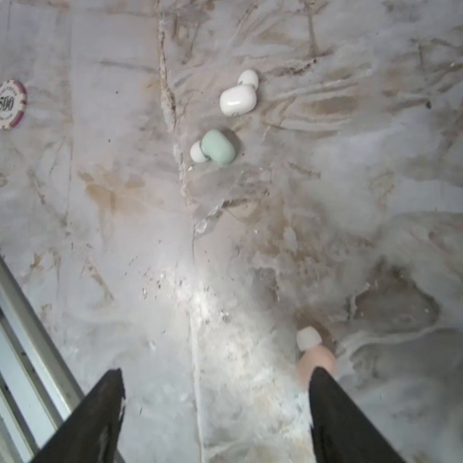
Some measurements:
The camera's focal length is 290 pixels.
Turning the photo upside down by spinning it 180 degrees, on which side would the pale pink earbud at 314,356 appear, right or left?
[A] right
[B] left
[B]

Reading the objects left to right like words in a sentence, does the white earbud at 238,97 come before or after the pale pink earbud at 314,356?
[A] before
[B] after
[A]

